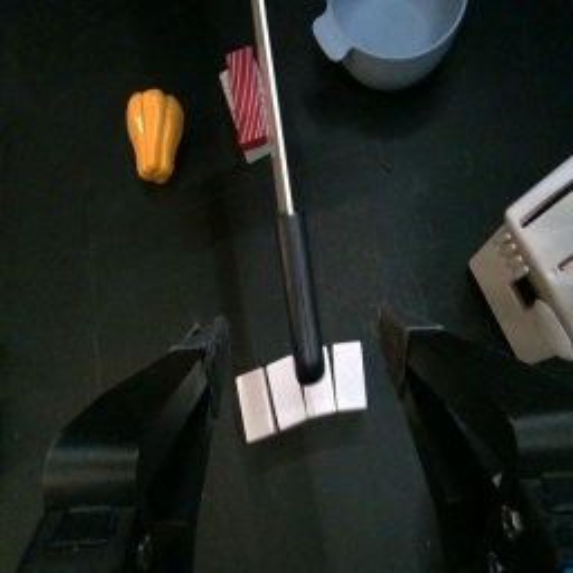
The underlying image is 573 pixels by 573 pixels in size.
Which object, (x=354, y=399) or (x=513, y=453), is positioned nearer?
(x=513, y=453)

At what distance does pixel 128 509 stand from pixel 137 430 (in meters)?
0.011

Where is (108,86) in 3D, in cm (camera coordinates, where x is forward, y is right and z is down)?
(40.6, -20.9, -17.3)

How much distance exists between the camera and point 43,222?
14.56 inches

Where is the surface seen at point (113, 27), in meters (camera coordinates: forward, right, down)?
(0.429, -0.216, -0.237)

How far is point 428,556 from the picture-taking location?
0.851 ft

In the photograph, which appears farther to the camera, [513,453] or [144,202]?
[144,202]

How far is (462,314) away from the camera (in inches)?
11.70

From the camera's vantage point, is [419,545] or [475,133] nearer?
[419,545]

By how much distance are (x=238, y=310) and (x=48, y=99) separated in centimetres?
31.3

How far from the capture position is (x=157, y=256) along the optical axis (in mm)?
345

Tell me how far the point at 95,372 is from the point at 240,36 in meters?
0.310

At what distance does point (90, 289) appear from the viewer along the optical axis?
13.56 inches

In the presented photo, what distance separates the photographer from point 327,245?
32.7cm

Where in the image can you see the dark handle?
(298,260)

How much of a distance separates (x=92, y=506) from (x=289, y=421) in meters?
0.194

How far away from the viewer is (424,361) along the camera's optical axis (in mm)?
107

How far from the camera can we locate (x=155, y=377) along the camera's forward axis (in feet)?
0.313
